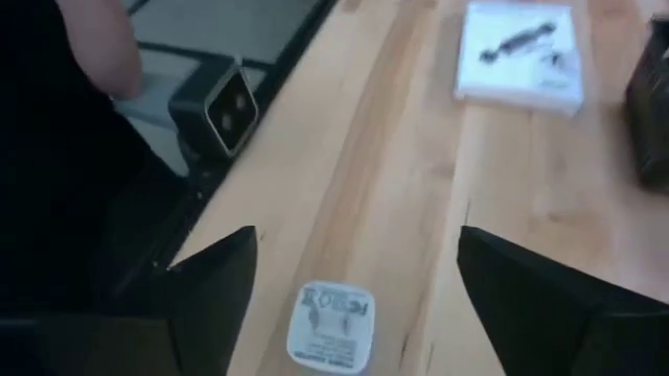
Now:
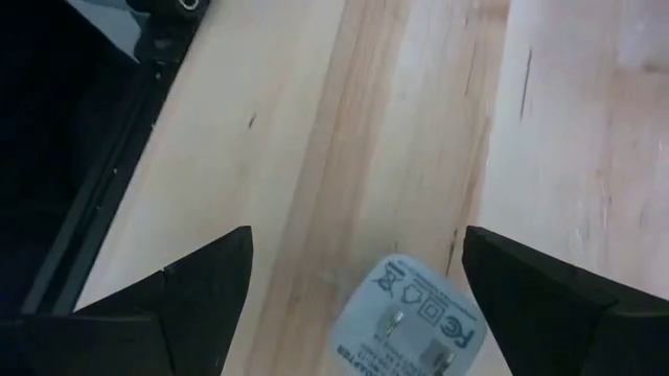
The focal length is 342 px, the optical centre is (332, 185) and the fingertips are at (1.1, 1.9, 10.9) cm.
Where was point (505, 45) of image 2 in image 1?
[451, 195]
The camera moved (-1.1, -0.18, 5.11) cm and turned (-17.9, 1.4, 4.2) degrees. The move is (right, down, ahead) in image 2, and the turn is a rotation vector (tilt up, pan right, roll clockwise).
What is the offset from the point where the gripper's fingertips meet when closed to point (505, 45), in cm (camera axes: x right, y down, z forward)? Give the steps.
In image 1: (451, 195)
Lens distortion: small
Corrected for the turn = (451, 195) rotated by (17.9, -1.4, -4.2) degrees = (443, 77)
Parallax in x = 443 - 505 = -62 px
Pixels from centre = 443 - 332 = 111 px
Depth = (focal length × move right - pixels from centre × move ahead) / parallax = (342 × (-1.1) - 111 × 5.11) / (-62) = (-376.2 - 567.21) / (-62) = -943.41 / (-62) = 15.2 cm
Right of the camera = (x - centre x) × depth / focal length = (505 - 332) × 15.2 / 342 = 7.7 cm
Down from the camera = (y - centre y) × depth / focal length = (45 - 185) × 15.2 / 342 = -6.2 cm
Offset = (right, down, depth) - fingertips = (7.7, -6.2, 15.2) - (1.1, 1.9, 10.9) = (6.6, -8.1, 4.3) cm
If I closed now, would that point be between the fingertips? no
